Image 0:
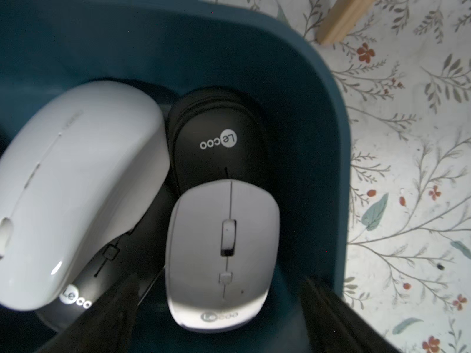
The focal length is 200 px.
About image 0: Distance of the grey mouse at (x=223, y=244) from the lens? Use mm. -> 93 millimetres.
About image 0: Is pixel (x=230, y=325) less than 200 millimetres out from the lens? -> Yes.
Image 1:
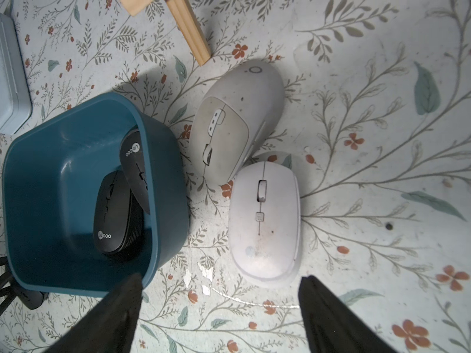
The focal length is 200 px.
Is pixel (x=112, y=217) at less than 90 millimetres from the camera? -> No.
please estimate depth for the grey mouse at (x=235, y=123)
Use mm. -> 152 millimetres.
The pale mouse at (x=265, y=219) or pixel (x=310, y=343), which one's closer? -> Pixel (x=310, y=343).
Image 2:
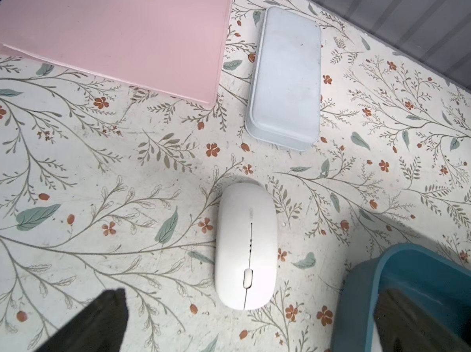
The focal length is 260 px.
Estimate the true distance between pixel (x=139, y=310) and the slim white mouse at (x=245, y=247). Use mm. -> 101 millimetres.
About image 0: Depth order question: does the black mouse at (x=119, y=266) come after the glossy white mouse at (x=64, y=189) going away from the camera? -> Yes.
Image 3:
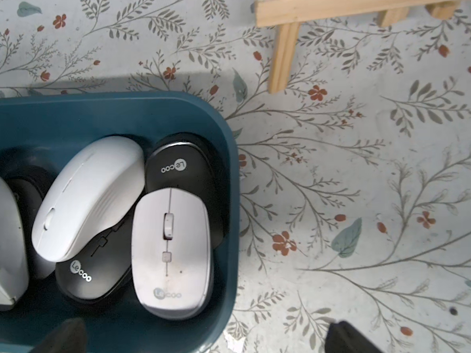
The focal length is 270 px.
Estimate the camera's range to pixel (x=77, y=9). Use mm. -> 276 millimetres.
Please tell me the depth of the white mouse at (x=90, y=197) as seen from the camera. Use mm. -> 185 millimetres.
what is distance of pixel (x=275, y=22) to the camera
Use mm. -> 171 millimetres.
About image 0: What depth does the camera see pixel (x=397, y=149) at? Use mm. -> 172 millimetres.
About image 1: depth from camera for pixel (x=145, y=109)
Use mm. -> 231 millimetres.
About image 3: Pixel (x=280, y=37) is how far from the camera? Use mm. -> 204 millimetres.
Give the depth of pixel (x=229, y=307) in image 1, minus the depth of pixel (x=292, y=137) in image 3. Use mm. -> -43 millimetres.
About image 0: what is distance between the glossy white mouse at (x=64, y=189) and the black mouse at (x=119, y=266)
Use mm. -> 48 millimetres.
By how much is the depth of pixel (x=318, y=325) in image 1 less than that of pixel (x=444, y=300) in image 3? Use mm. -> 126 millimetres.
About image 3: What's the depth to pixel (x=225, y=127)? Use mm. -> 176 millimetres.
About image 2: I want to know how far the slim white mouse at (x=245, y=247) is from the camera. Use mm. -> 246 millimetres.
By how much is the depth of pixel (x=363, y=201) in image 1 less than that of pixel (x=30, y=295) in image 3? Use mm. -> 52 millimetres.
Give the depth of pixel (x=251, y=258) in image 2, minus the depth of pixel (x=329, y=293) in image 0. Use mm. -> 162 millimetres.
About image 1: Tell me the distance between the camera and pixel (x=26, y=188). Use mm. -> 243 millimetres.
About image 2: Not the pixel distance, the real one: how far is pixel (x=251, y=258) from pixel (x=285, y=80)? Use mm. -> 203 millimetres.
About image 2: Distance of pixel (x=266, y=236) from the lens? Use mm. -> 252 millimetres.
